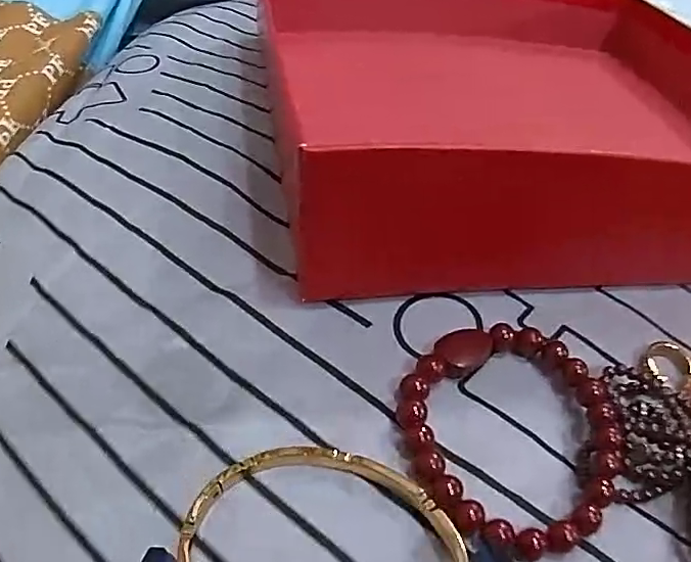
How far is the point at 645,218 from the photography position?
0.172m

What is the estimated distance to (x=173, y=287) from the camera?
18.0 cm

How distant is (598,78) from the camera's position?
1.119ft

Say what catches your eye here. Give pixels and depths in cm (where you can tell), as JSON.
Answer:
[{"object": "dark purple strand", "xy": [680, 462]}, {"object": "striped bedsheet", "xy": [12, 361], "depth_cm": 15.5}]

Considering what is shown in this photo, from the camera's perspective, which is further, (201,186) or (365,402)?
(201,186)

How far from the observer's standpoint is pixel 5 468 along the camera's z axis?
0.425 feet

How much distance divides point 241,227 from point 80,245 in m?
0.054

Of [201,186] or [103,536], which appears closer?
[103,536]

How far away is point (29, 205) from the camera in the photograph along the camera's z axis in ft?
0.686

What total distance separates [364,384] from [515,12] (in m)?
0.301

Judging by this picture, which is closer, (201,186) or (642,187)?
(642,187)

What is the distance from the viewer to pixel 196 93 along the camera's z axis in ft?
0.926

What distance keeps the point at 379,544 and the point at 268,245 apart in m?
0.103

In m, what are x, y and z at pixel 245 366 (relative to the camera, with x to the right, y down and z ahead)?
(-0.026, 0.022, 0.160)

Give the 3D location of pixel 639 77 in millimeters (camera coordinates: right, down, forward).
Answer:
(185, -137, 358)

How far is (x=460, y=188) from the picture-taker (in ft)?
0.513

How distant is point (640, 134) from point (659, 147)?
0.52 inches

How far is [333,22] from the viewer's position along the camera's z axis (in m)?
0.350
